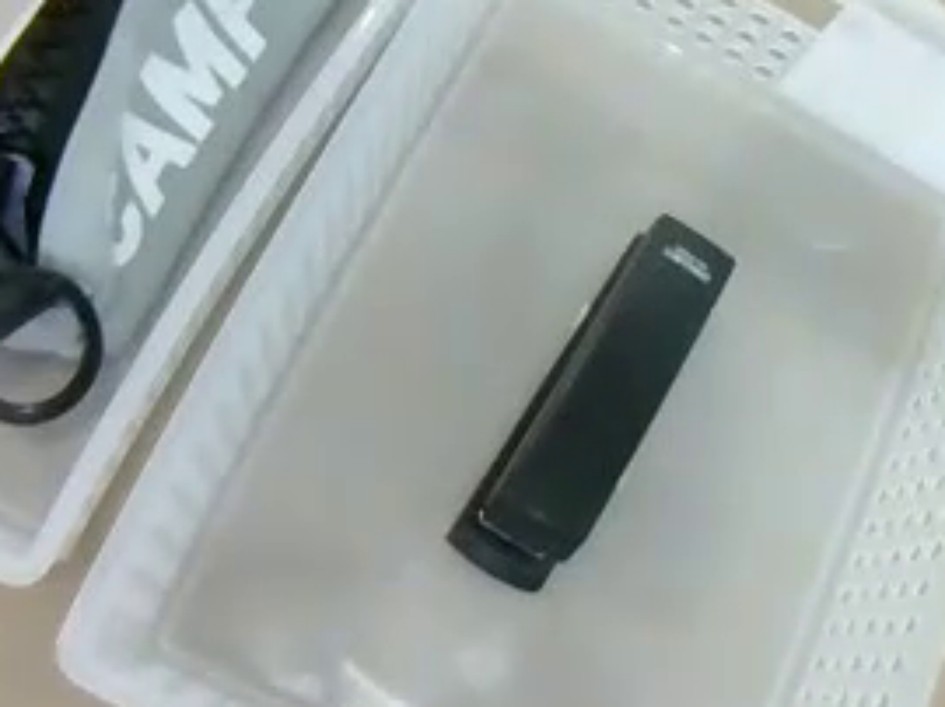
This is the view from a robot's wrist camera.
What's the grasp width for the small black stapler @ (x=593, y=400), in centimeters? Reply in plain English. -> The width of the small black stapler @ (x=593, y=400) is 3.3 centimeters.
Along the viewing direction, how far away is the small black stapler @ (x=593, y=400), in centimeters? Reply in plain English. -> The depth of the small black stapler @ (x=593, y=400) is 35.5 centimeters.
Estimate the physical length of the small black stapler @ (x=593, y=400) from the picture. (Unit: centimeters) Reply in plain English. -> The physical length of the small black stapler @ (x=593, y=400) comes to roughly 12.0 centimeters.
